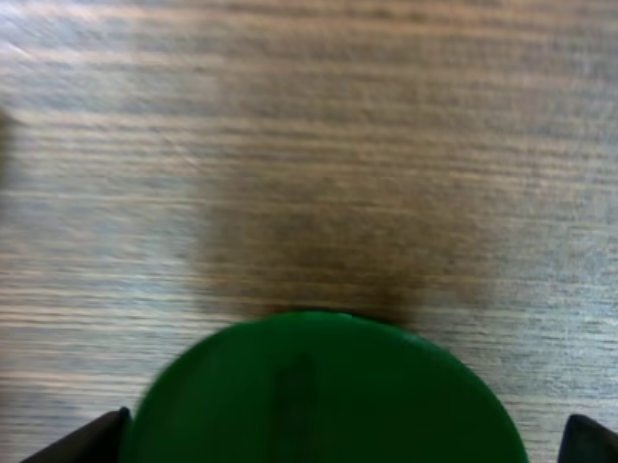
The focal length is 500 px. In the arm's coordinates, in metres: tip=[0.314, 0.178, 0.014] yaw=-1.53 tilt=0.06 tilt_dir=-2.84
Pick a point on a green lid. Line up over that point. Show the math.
Green lid: pixel (318, 425)
Going straight down, the gripper lands at: (346, 437)
Error right in the picture ~ -0.005 m
Error up in the picture ~ 0.009 m
Picture right, in the arm's axes = (cos(yaw), sin(yaw)) = (cos(-1.53), sin(-1.53)) = (0.041, -0.999)
Picture up, in the arm's axes = (-sin(yaw), cos(yaw)) = (0.999, 0.041)
Move = error right * picture right + error up * picture up = -0.005 * (0.041, -0.999) + 0.009 * (0.999, 0.041) = (0.009, 0.005) m
Goal = tip + move = (0.314, 0.178) + (0.009, 0.005) = (0.323, 0.183) m
Distance to move = sqrt(0.009**2 + 0.005**2) = 0.010 m
Lined up to begin with (within 0.02 m)? 0.010 < 0.02, so yes
